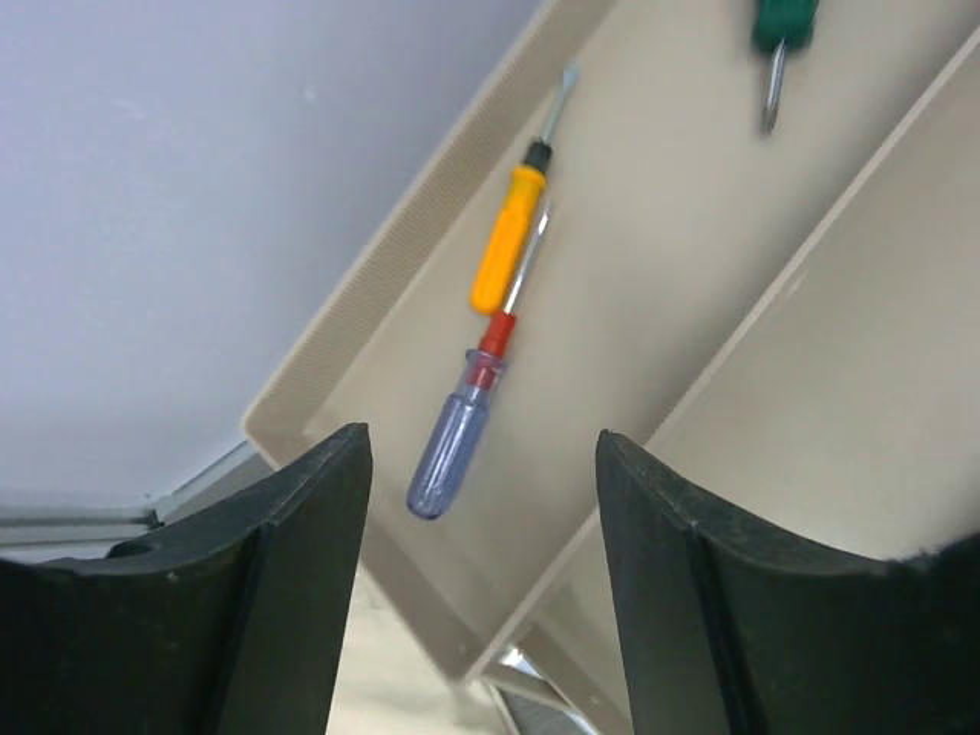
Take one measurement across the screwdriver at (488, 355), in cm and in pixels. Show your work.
True size ≈ 16.1 cm
Endpoints: (422, 516), (550, 208)
Size in pixels = √((550 - 422)² + (516 - 208)²) = 334 px
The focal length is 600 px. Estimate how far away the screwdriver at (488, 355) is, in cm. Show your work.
Depth = focal length × true size / size in pixels = 600 × 16.1 / 334 = 28.9 cm
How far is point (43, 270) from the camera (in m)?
0.354
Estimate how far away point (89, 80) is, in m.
0.279
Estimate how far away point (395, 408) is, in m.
0.310
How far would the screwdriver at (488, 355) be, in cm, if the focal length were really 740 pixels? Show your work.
Depth = focal length × true size / size in pixels = 740 × 16.1 / 334 = 35.7 cm
